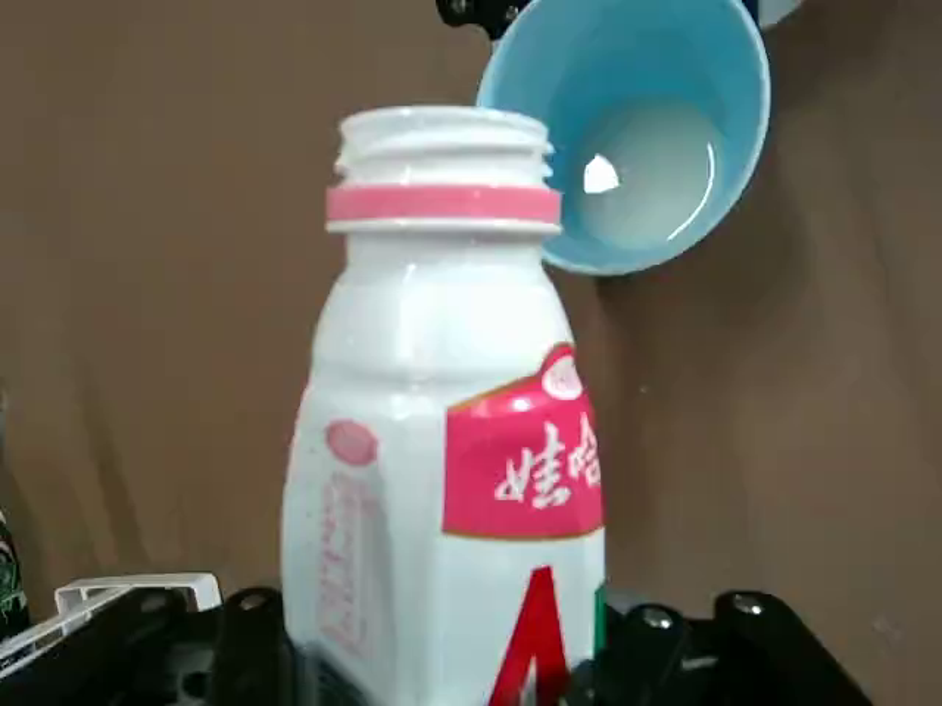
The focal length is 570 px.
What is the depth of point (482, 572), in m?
0.085
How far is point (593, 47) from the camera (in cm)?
17.3
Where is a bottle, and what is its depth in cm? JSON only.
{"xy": [443, 443], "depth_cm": 8.3}
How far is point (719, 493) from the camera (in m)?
0.223
